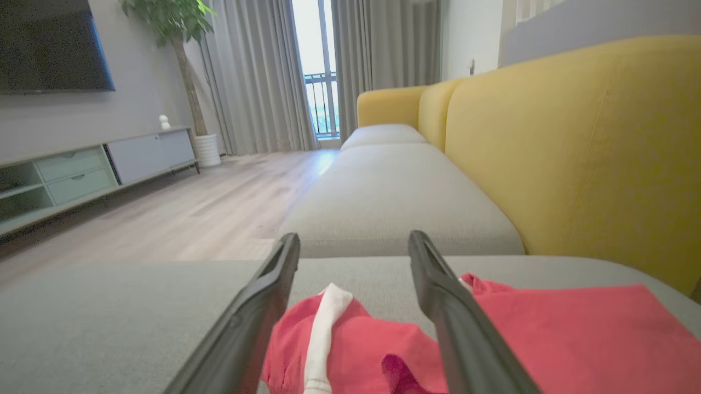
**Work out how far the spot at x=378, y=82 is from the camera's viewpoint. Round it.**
330 cm.

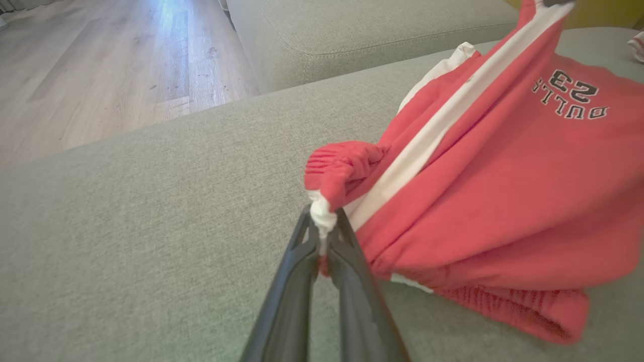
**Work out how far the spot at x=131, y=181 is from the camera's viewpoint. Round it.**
18 cm.

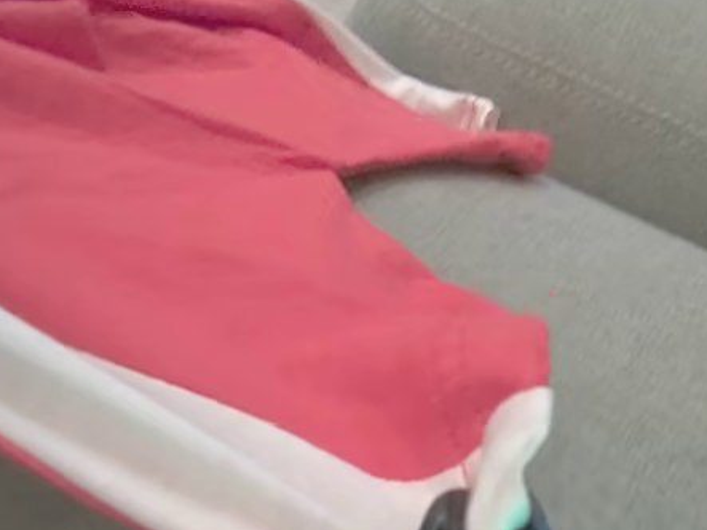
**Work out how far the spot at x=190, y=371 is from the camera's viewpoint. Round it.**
17 cm.

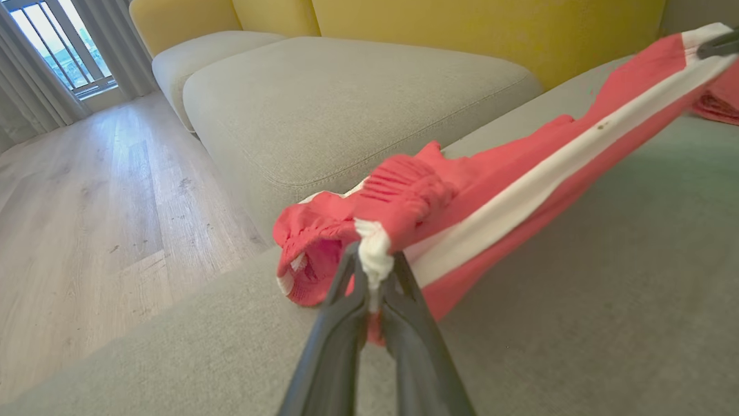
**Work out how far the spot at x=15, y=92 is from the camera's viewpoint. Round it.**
246 cm.

